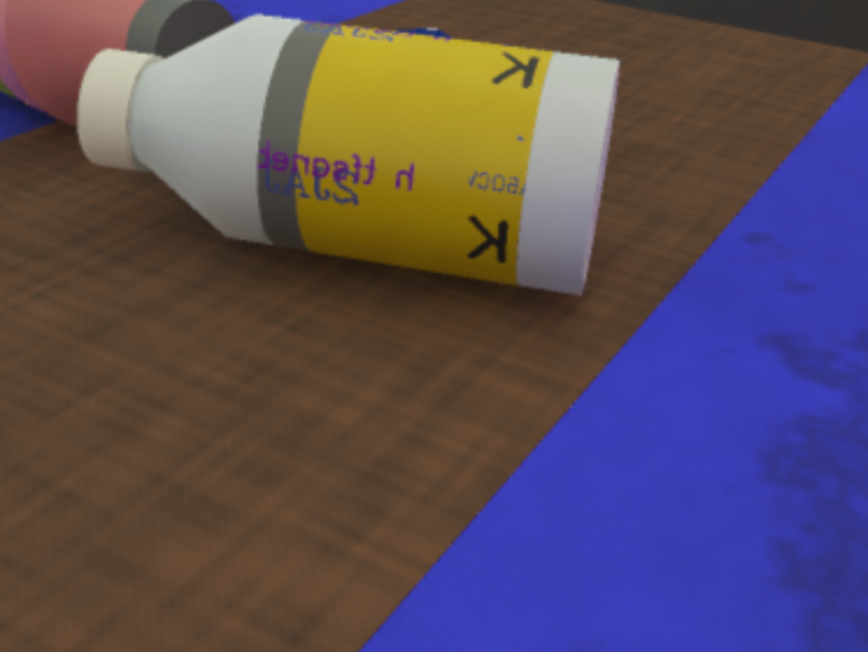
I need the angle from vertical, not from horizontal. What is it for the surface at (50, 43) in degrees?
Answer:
About 2°.
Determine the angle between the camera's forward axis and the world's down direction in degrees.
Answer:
About 60°.
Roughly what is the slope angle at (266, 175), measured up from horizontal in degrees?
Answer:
About 90°.
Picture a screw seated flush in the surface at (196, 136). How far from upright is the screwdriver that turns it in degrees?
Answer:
About 78°.
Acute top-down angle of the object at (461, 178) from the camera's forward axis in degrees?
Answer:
About 80°.
